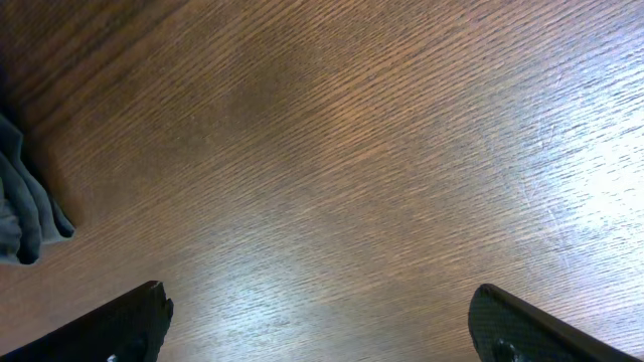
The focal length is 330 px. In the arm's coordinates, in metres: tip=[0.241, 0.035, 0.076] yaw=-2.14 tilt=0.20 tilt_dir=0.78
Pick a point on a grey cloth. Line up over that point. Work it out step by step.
Grey cloth: pixel (34, 222)
Spot straight below the gripper: (352, 183)
Error right in the image ≈ -0.217 m
Error up in the image ≈ -0.045 m
Image right, in the arm's axes = (cos(yaw), sin(yaw)) = (cos(-2.14), sin(-2.14)) = (-0.539, -0.842)
Image up, in the arm's axes = (-sin(yaw), cos(yaw)) = (0.842, -0.539)
Move = error right × image right + error up × image up = -0.217 × (-0.539, -0.842) + (-0.045) × (0.842, -0.539) = (0.079, 0.207) m
New position = tip + move = (0.241, 0.035) + (0.079, 0.207) = (0.320, 0.242) m
Distance to move = √(0.079² + 0.207²) = 0.222 m
Lined up to begin with (within 0.02 m)? 0.222 ≥ 0.02, so no
